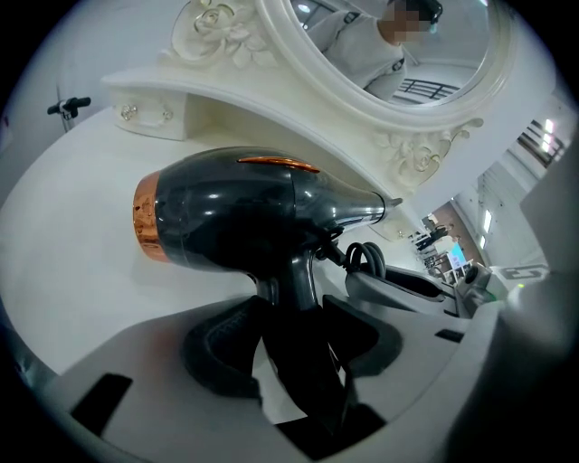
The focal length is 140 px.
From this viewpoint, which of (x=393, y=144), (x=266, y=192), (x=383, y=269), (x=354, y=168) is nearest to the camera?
(x=266, y=192)

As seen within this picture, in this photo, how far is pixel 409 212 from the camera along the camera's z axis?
0.754ft

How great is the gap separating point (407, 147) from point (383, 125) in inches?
3.58

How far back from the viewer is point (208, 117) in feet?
0.53

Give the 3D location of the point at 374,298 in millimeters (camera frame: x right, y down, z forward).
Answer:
(66, 55, 91)

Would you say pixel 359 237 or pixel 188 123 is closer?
pixel 188 123

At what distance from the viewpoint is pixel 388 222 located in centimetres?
26.1

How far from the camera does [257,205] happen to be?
6.6 cm

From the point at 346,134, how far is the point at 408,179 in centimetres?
21.6

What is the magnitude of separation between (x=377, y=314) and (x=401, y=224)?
11.37 inches

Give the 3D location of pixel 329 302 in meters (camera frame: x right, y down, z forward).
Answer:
(0.025, 0.047, 0.080)

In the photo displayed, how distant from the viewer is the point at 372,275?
4.26 inches

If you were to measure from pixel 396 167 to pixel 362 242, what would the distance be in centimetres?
21.2

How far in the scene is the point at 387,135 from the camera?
214 mm

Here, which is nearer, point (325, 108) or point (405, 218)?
point (325, 108)

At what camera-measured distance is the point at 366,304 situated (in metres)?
0.07

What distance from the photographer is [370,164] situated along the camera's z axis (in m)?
0.27

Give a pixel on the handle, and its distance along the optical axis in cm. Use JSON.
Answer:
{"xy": [303, 289], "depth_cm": 7.9}
